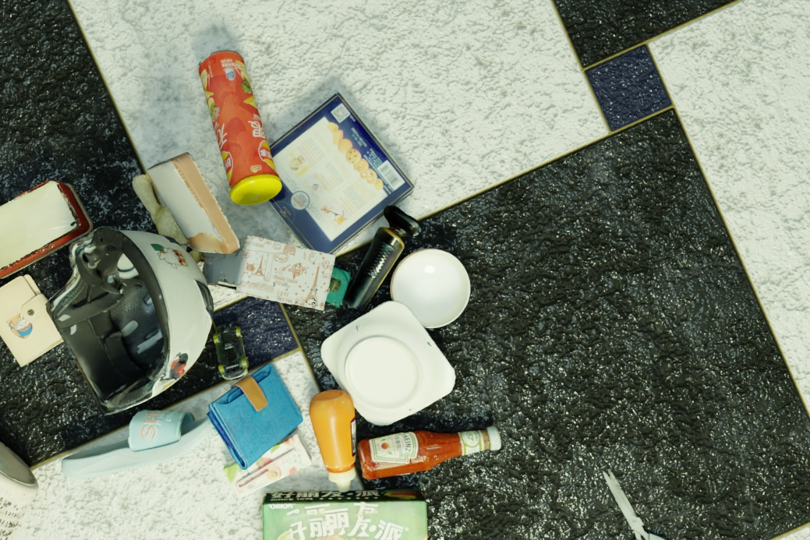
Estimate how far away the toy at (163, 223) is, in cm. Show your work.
Opposite edges: (137, 175), (196, 261)
Real span ≈ 15.2 cm
Span in pixels = √((196 - 137)² + (261 - 175)²) = 104 px
Focal length ≈ 720 px
Depth = focal length · real span / span in pixels = 720 · 15.2 / 104 = 105.2 cm
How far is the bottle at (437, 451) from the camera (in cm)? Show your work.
Opposite edges: (359, 460), (500, 437)
Real span ≈ 20.8 cm
Span in pixels = √((500 - 359)² + (460 - 437)²) = 143 px
Depth = focal length · real span / span in pixels = 720 · 20.8 / 143 = 104.7 cm
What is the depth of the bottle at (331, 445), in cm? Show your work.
Opposite edges: (338, 390), (340, 491)
Real span ≈ 14.8 cm
Span in pixels = √((340 - 338)² + (491 - 390)²) = 101 px
Depth = focal length · real span / span in pixels = 720 · 14.8 / 101 = 105.5 cm
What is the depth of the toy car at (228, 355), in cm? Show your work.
Opposite edges: (226, 324), (235, 379)
Real span ≈ 8.1 cm
Span in pixels = √((235 - 226)² + (379 - 324)²) = 56 px
Depth = focal length · real span / span in pixels = 720 · 8.1 / 56 = 104.1 cm
